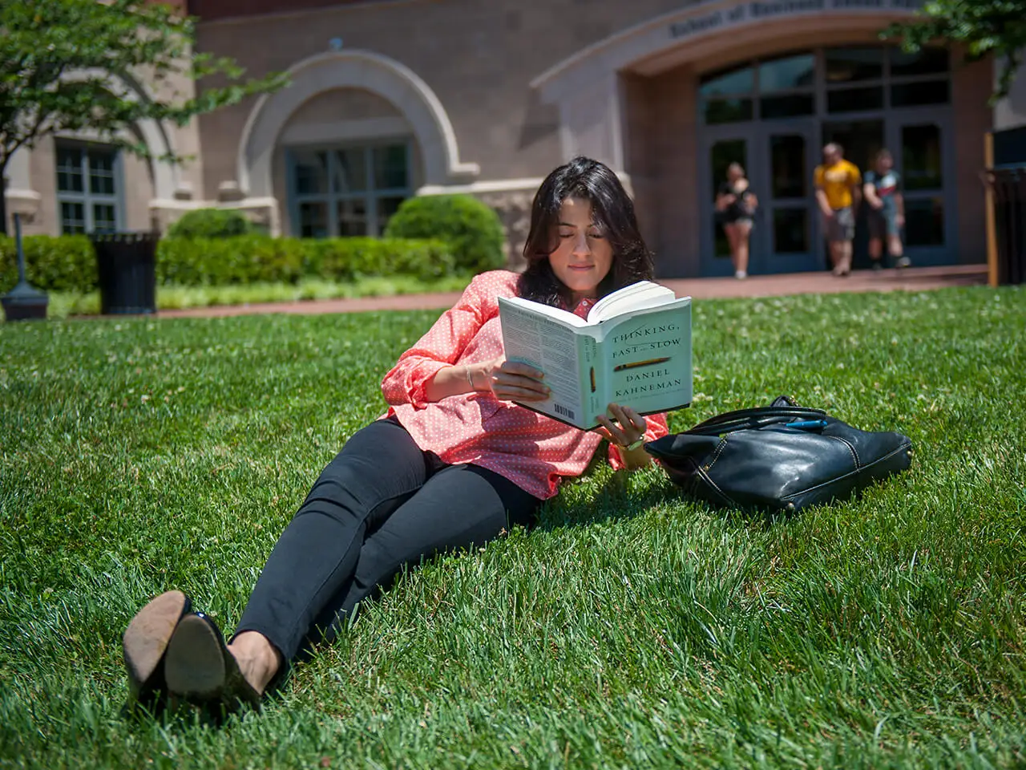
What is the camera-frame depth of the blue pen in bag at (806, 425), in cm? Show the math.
Edge pixels: (784, 426), (827, 424)
Actual span parallel to the image plane: about 13.6 cm
Span in the image = sqrt((827 - 784)^2 + (426 - 424)^2) = 43 px
Focal length: about 1020 px
Depth = focal length * actual span / span in the image = 1020 * 13.6 / 43 = 322.6 cm
